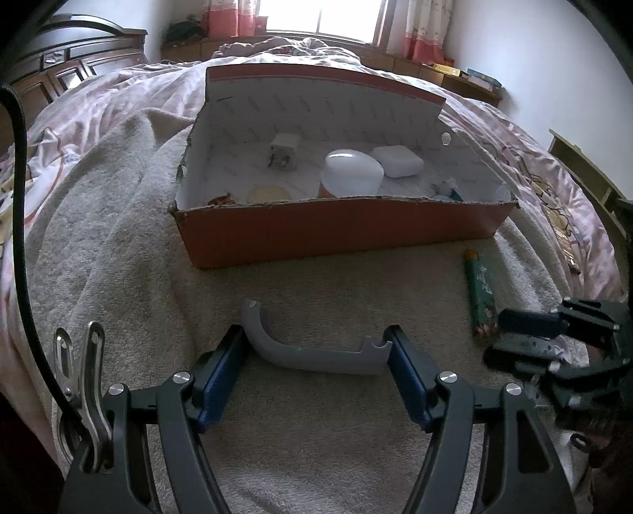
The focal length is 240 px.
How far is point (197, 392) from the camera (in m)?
0.07
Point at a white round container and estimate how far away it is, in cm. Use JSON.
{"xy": [352, 178], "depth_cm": 14.4}
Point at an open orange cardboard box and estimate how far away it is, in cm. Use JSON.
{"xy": [336, 233], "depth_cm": 14.0}
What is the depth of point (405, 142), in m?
0.28
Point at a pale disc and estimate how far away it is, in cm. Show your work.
Location: (269, 194)
Endpoints: (247, 194), (289, 193)
Apparent span = √((289 - 247)² + (194 - 193)²) = 42 px
True span ≈ 3.0 cm
Distance = focal length × true span / apparent span = 240 × 3.0 / 42 = 17.1 cm
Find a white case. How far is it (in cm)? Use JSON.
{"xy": [398, 160], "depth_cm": 21.9}
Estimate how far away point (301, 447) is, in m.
0.09
